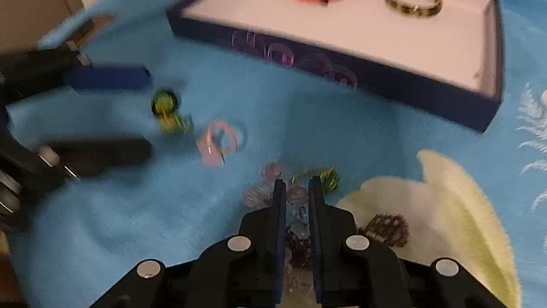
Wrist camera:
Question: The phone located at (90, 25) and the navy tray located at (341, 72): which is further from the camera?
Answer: Depth comparison of the phone located at (90, 25) and the navy tray located at (341, 72): the farther is the phone.

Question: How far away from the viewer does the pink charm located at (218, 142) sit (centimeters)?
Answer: Along the camera's viewing axis, the pink charm located at (218, 142) is 18.2 centimetres out.

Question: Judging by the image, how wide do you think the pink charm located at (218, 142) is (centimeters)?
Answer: The pink charm located at (218, 142) is approximately 3.1 centimetres in width.

